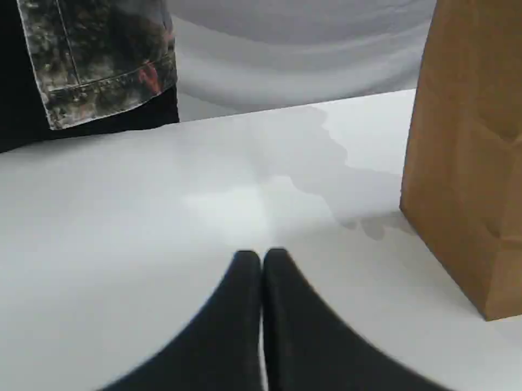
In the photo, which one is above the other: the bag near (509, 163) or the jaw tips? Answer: the bag near (509, 163)
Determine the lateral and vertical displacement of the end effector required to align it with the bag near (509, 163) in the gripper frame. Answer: 143 mm to the right and 23 mm down
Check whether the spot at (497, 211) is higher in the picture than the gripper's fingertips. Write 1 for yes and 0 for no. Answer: 1
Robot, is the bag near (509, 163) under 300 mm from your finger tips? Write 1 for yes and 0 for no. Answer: 1
